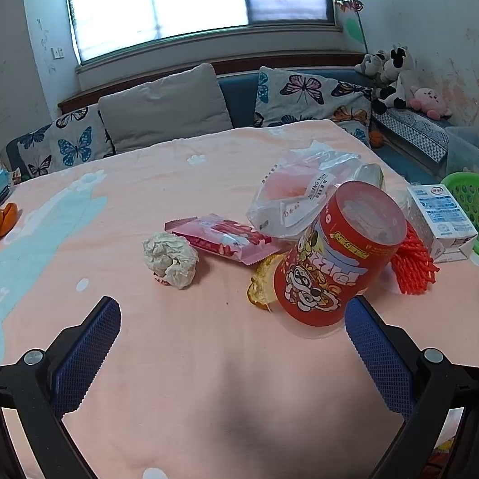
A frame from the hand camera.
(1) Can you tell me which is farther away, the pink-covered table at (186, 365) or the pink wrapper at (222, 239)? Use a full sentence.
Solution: As for the pink-covered table at (186, 365) and the pink wrapper at (222, 239), the farther away is the pink wrapper.
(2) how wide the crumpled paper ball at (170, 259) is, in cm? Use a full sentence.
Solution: To fit around the crumpled paper ball at (170, 259), the fingers should spread 6.0cm.
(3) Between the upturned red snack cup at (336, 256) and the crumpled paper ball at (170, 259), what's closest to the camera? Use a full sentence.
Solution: Measured from the camera, the closer of the upturned red snack cup at (336, 256) and the crumpled paper ball at (170, 259) is the upturned red snack cup.
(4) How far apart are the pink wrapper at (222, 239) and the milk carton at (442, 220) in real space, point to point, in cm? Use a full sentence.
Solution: Measured in 3D, the distance from the pink wrapper at (222, 239) to the milk carton at (442, 220) is 25.1cm.
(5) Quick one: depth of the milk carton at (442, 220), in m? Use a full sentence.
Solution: The estimated depth of the milk carton at (442, 220) from the camera is 0.249m.
